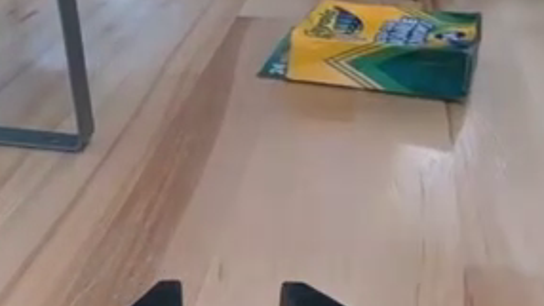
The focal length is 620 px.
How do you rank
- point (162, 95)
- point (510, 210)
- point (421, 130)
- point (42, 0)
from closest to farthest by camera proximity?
point (510, 210), point (421, 130), point (162, 95), point (42, 0)

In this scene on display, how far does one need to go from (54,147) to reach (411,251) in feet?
0.58

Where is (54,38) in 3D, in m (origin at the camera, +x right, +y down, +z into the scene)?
(-0.158, -0.083, 0.436)

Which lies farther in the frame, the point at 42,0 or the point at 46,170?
the point at 42,0

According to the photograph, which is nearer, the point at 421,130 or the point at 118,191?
the point at 118,191

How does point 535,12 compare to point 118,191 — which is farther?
point 535,12

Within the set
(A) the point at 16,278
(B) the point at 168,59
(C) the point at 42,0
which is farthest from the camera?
(C) the point at 42,0

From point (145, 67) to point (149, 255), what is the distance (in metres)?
0.19

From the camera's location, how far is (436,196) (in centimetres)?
27.5

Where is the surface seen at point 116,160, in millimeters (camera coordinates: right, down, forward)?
(-76, 4, 294)

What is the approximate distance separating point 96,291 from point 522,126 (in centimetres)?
22.7

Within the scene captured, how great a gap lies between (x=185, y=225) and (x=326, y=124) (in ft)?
0.36

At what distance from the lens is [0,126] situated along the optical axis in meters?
0.32

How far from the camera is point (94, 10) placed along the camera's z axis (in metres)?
0.49

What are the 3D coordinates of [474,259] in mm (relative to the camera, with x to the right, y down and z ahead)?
(75, 40, 241)

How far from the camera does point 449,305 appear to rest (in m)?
0.22

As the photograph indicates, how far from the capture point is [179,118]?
0.33 m

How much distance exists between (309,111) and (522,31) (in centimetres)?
18.5

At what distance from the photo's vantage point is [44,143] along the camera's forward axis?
303mm

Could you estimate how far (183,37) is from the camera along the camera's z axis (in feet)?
1.42

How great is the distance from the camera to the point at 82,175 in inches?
11.16

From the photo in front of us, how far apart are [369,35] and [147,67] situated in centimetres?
13.7

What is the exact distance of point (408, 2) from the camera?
49.0cm
